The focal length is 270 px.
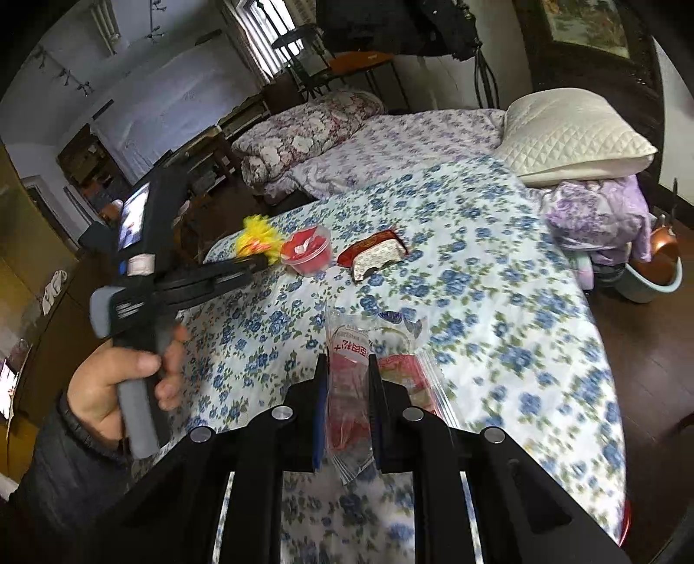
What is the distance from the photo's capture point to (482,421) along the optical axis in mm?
129

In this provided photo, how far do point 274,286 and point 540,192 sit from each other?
1.491 feet

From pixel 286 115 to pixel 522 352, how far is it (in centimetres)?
154.6

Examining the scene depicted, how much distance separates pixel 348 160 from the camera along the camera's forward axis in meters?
0.917

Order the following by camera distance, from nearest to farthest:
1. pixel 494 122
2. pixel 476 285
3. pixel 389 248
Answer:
1. pixel 476 285
2. pixel 389 248
3. pixel 494 122

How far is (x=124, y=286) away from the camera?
0.379 feet

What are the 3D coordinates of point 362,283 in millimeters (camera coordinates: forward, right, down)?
(237, 13, -11)

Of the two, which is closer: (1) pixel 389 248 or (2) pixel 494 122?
(1) pixel 389 248

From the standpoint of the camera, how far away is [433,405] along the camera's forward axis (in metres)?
0.145

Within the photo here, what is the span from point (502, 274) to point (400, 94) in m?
1.753

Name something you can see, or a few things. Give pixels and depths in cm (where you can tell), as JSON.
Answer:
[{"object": "basin", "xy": [653, 269]}, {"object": "white pillow", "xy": [573, 130]}, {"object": "blue-flowered cloth", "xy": [499, 269], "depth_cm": 18.5}, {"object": "red snack wrapper", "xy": [375, 254], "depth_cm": 22.4}]

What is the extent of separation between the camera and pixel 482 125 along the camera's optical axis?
75.2cm

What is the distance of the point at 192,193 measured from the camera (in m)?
2.320

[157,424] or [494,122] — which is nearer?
[157,424]

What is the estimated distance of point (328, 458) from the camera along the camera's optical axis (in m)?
0.150

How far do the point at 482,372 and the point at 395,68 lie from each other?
179.3 centimetres

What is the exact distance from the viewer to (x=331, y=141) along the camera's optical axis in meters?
1.153

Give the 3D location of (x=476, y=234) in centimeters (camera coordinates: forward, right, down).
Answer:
(21.9, 11.6, -5.5)
